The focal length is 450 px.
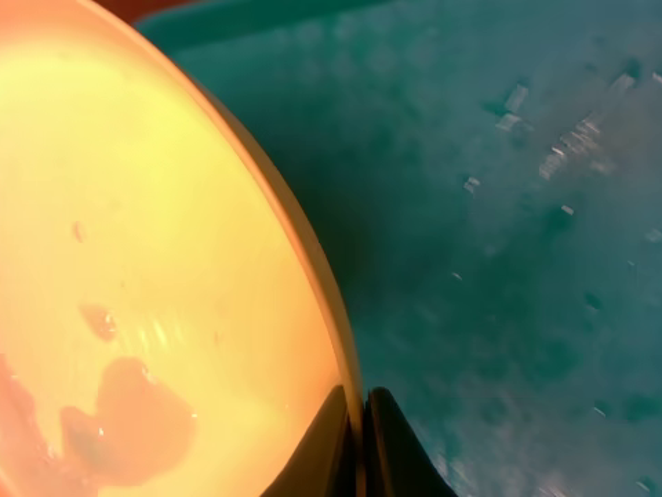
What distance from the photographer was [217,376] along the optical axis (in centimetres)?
10.5

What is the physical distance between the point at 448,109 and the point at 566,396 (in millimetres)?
124

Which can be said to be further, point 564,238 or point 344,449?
point 564,238

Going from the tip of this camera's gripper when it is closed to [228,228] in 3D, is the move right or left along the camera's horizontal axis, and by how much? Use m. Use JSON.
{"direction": "left", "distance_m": 0.028}

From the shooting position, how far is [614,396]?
16.3cm

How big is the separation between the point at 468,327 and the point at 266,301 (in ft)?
0.38

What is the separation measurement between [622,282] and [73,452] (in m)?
0.19

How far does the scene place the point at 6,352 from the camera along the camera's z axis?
13.7 cm

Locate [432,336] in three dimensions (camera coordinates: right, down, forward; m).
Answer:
(0.044, 0.038, 0.191)

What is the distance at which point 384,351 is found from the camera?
0.20 m

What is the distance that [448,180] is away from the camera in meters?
0.18

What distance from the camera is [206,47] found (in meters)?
0.23

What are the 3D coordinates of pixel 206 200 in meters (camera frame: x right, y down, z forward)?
(-0.027, -0.010, 0.099)

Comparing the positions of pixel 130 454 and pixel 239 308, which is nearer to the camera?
pixel 239 308

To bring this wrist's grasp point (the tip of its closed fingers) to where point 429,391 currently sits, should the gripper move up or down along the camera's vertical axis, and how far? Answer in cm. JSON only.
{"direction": "down", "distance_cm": 2.8}

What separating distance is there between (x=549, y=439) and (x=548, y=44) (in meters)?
0.15

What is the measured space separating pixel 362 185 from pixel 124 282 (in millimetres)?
113

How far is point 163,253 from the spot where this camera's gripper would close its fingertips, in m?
0.06

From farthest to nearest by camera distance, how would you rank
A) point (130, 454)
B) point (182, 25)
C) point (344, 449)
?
point (182, 25) → point (130, 454) → point (344, 449)

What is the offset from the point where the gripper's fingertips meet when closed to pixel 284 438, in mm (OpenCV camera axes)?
(-16, 9, 9)

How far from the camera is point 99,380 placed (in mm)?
127

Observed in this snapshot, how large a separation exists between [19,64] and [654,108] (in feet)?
0.63

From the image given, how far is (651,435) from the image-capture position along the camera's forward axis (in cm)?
15.8

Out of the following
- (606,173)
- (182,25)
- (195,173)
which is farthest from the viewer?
(182,25)

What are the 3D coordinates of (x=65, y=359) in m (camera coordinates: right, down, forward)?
(-0.074, 0.031, 0.130)

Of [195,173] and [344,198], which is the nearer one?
[195,173]

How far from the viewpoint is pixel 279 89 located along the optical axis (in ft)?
0.70
